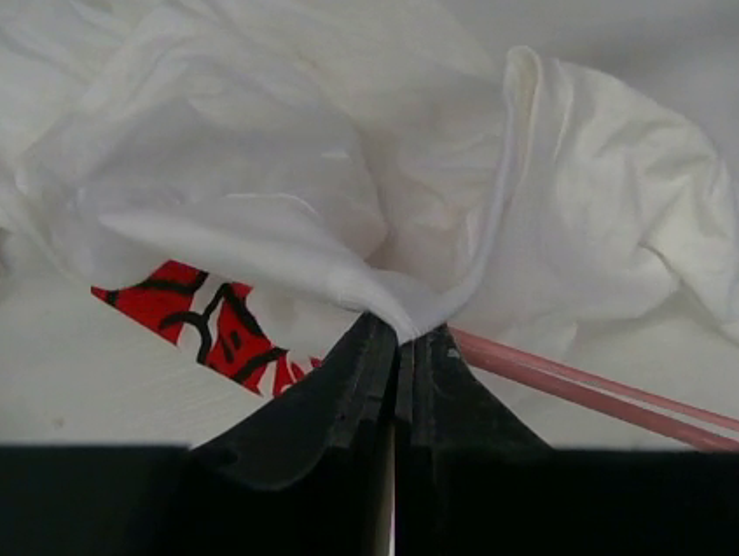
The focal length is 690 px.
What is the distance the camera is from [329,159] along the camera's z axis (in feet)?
1.434

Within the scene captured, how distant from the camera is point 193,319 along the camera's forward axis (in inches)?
17.50

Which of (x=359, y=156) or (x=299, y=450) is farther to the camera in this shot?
(x=359, y=156)

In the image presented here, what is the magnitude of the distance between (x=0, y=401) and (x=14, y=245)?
98 mm

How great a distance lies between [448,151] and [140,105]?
0.198m

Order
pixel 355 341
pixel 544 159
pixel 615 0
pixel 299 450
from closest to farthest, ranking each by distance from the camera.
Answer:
pixel 299 450, pixel 355 341, pixel 544 159, pixel 615 0

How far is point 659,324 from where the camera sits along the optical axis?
0.443 metres

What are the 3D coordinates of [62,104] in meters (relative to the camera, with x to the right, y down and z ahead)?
(-0.193, -0.110, 0.441)

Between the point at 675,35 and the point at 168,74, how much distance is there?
33.4 cm

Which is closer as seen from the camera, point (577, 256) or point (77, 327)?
point (577, 256)

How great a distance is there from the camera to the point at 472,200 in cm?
43.8

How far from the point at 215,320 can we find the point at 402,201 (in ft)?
0.463

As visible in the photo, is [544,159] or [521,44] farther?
[521,44]

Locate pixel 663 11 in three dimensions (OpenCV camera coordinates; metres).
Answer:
(0.197, -0.179, 0.436)

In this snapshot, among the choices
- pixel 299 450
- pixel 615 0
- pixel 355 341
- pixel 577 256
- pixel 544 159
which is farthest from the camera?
pixel 615 0

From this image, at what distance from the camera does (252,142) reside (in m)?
0.439

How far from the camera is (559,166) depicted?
28.4 centimetres

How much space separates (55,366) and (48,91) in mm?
173

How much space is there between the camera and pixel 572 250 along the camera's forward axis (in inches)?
11.82

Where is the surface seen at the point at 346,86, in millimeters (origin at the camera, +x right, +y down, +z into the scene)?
(-14, -124, 441)

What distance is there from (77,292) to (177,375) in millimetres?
81

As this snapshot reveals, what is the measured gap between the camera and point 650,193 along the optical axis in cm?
29.6

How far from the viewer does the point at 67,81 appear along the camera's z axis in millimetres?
441
